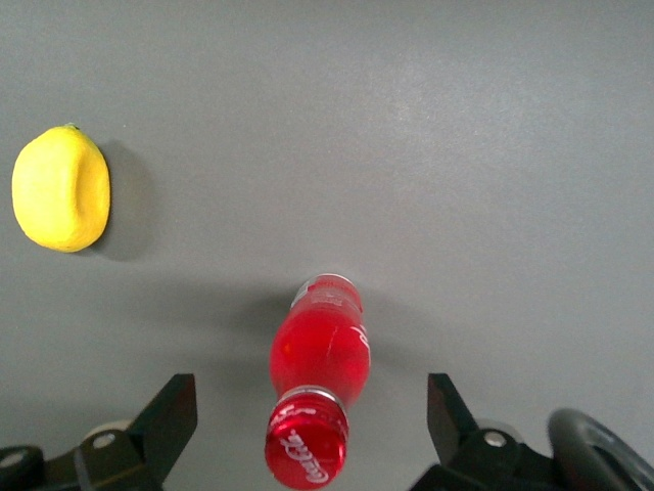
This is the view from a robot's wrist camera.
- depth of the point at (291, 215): 30 centimeters
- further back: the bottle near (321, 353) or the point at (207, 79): the point at (207, 79)
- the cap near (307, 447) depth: 11 centimeters
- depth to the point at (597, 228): 30 centimeters
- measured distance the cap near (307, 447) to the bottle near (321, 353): 5 centimeters
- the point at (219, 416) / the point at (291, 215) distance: 17 centimeters
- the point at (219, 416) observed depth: 31 centimeters
